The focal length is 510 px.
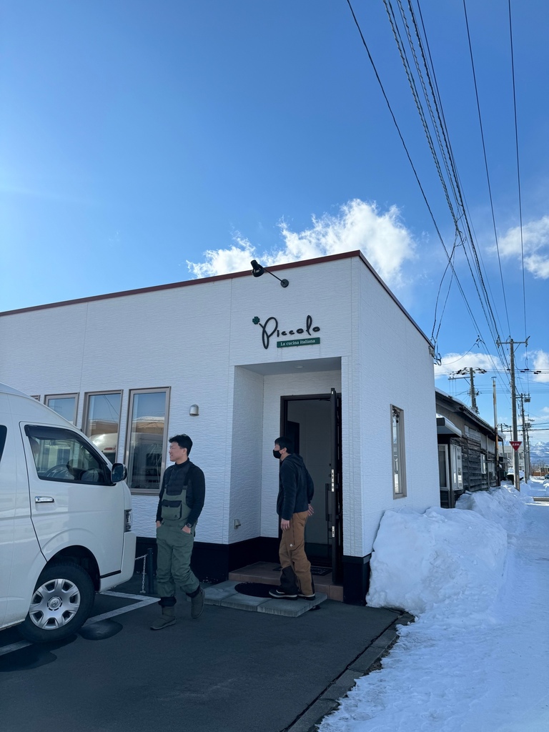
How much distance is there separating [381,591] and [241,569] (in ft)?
6.84

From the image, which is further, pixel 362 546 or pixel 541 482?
pixel 541 482

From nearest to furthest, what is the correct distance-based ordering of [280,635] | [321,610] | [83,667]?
[83,667] → [280,635] → [321,610]

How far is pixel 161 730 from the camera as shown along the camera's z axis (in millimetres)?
3057

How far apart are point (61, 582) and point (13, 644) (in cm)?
72

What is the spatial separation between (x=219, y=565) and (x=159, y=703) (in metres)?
3.49

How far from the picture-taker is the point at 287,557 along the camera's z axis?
605 cm

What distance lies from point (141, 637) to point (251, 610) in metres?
1.40

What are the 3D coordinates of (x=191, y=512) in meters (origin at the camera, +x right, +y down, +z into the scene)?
(-0.83, 1.45, 5.08)

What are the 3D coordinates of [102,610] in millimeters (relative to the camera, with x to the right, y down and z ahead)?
(-1851, 2628, 5504)

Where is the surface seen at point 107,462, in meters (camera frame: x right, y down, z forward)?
(-1.71, 0.99, 5.24)

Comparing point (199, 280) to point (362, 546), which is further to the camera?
point (199, 280)

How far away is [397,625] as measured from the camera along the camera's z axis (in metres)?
5.27

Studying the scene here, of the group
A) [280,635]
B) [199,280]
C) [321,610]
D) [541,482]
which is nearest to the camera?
[280,635]

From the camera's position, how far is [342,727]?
10.3 ft

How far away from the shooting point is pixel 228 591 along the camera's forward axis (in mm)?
6285

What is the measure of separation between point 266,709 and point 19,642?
2453 mm

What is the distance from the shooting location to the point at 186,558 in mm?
4992

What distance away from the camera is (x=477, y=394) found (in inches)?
1694

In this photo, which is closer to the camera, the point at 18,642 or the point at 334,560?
the point at 18,642

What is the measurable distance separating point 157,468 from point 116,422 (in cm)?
114

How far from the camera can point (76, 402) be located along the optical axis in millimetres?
8602

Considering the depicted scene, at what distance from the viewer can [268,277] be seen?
7.45 m
